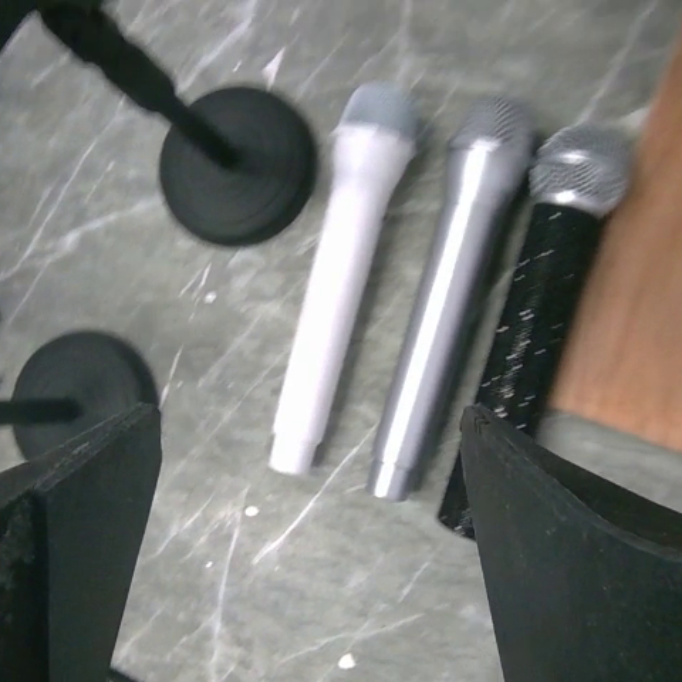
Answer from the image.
Imagine looking back at the camera from the far side of the scene. Would the white shaft @ (371, 155) be on your right or left compared to the silver microphone @ (493, 141)?
right

If a push sent the silver microphone @ (493, 141) sliding away from the white shaft @ (371, 155), which direction would it head from the camera's viewpoint, right or left?
right

